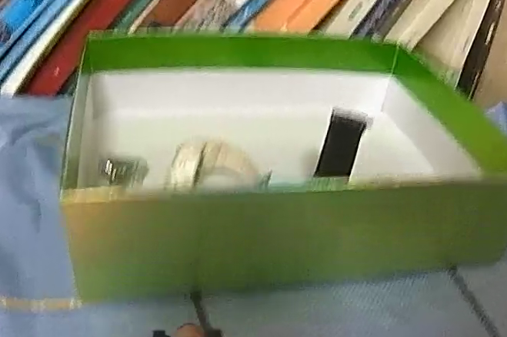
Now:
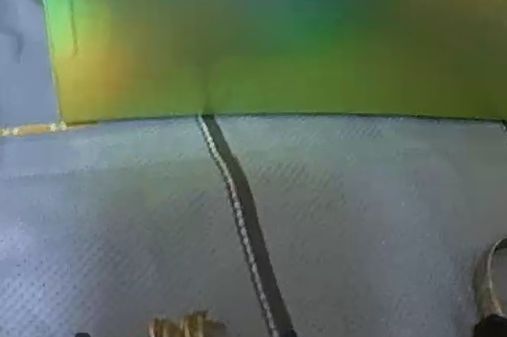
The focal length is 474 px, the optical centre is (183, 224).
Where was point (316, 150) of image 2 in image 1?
[280, 321]
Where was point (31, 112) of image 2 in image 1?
[54, 288]
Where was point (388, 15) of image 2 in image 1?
[338, 215]
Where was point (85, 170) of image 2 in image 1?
out of view
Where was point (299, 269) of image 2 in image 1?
out of view
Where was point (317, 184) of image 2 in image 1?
out of view
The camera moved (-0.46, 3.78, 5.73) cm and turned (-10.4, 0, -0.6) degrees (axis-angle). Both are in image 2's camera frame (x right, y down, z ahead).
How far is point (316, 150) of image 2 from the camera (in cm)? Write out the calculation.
Same point in image 1: (280, 321)
Lens distortion: too large to triangulate
Depth by eye: about 18.7 cm
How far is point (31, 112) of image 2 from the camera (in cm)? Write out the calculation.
Same point in image 1: (54, 288)
Lens distortion: too large to triangulate
Depth by eye: about 19.5 cm
